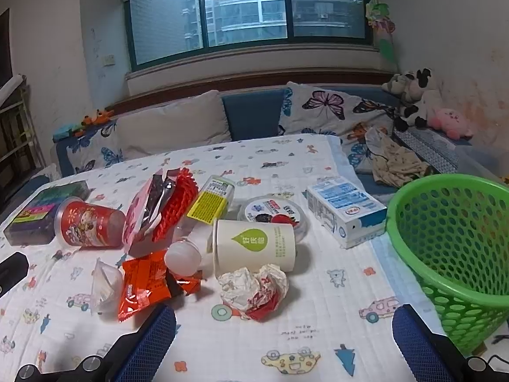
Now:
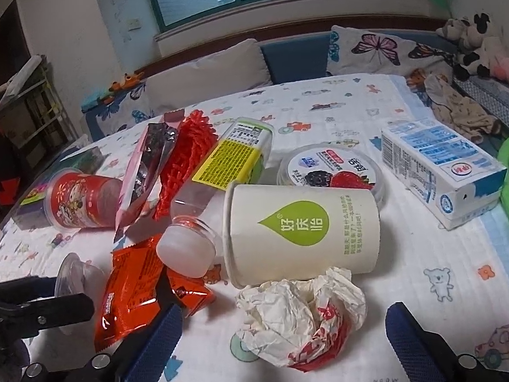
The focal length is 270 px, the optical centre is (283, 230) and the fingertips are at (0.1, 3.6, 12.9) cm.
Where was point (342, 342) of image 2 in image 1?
[276, 303]
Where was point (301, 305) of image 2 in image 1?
[253, 278]
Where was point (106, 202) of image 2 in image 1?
[112, 227]
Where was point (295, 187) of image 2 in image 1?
[249, 222]
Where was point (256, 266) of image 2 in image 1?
[229, 262]
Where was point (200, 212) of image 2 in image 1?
[187, 236]
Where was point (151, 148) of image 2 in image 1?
[154, 192]
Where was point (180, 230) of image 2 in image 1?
[182, 245]
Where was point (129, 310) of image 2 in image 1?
[148, 292]
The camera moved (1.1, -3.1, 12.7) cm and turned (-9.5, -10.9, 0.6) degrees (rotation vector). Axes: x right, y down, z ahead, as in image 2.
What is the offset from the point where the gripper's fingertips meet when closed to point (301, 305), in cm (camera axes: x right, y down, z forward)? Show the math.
Same point in image 1: (253, 278)
Lens distortion: small
With the camera's turn undone = (253, 278) rotated by (9.5, 10.9, -0.6) degrees = (305, 233)
Disparity in y = 233 - 305 = -72 px
Pixels from centre = 233 - 230 = 3 px
Depth = (focal length * move down - pixels from centre * move ahead) / disparity = (270 * (-3.1) - 3 * 12.7) / (-72) = (-837 - 38.1) / (-72) = -875.1 / (-72) = 12.2 cm
Right of the camera = (x - centre x) * depth / focal length = (301 - 283) * 12.2 / 270 = 0.8 cm
Down from the camera = (y - centre y) * depth / focal length = (305 - 230) * 12.2 / 270 = 3.4 cm
From the fingertips = (right, down, depth) - fingertips = (0.8, 3.4, 12.2) - (0.1, 3.6, 12.9) = (0.7, -0.2, -0.7) cm
Between the fingers? yes
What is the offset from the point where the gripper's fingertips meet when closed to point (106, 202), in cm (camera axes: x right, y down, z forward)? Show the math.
Same point in image 1: (112, 227)
Lens distortion: large, but it has little effect on this depth
With the camera's turn undone = (112, 227) rotated by (9.5, 10.9, -0.6) degrees = (175, 185)
Disparity in x = 175 - 106 = 69 px
Pixels from centre = 175 - 283 = -108 px
Depth = (focal length * move right - pixels from centre * move ahead) / disparity = (270 * 1.1 - (-108) * 12.7) / 69 = (297 - (-1371.6)) / 69 = 1668.6 / 69 = 24.2 cm
Right of the camera ≈ -19.0 cm
Down from the camera ≈ -3.0 cm
From the fingertips = (right, down, depth) - fingertips = (-19.0, -3.0, 24.2) - (0.1, 3.6, 12.9) = (-19.1, -6.6, 11.3) cm
Between the fingers? no
